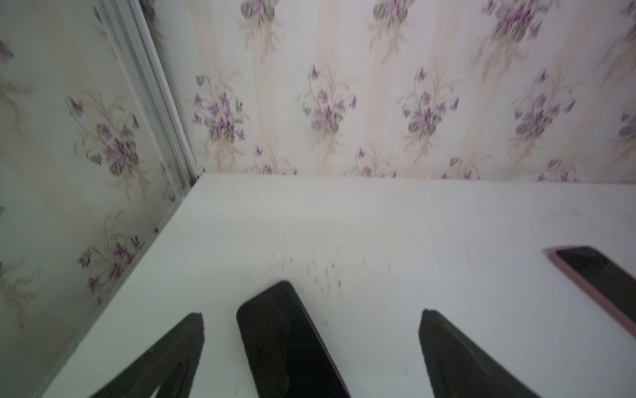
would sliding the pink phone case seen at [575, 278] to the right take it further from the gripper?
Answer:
Yes.
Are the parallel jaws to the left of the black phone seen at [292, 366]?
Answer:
No.
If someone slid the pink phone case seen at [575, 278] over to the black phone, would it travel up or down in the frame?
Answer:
Down.
